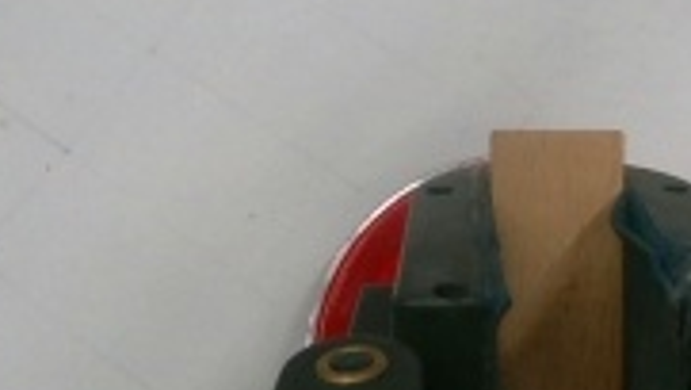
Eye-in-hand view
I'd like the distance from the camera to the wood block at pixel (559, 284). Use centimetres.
10
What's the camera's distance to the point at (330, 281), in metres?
0.16
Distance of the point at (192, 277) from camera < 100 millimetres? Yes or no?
no
